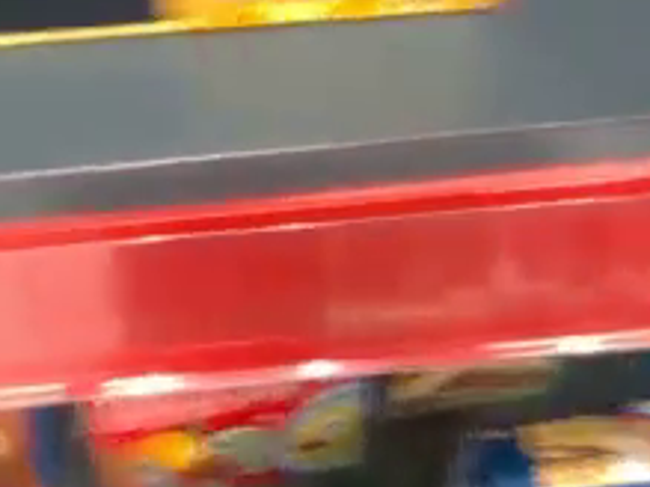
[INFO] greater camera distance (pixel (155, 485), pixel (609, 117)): pixel (155, 485)
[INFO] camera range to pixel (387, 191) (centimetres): 19.2
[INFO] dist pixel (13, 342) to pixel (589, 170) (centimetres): 11.8
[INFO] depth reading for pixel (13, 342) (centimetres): 19.1
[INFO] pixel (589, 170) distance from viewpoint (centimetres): 19.6
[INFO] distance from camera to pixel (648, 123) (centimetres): 20.1
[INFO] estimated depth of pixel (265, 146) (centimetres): 19.1
